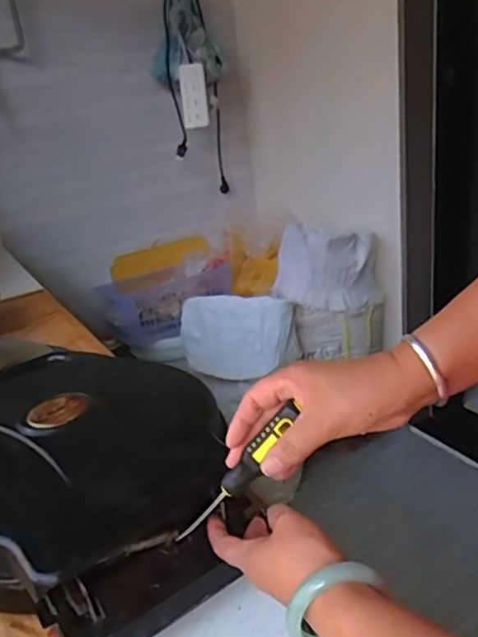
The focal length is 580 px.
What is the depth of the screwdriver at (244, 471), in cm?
44.2
